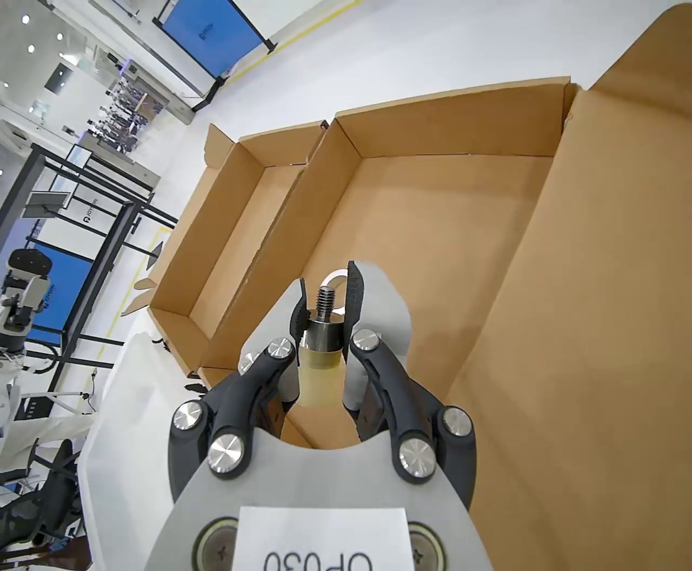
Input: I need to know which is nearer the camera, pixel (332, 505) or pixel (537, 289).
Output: pixel (332, 505)
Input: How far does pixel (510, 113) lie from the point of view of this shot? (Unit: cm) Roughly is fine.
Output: 19
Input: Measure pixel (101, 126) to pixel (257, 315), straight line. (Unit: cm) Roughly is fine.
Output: 543
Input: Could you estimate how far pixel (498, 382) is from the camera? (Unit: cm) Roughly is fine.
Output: 13
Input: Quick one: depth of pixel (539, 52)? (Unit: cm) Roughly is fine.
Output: 95
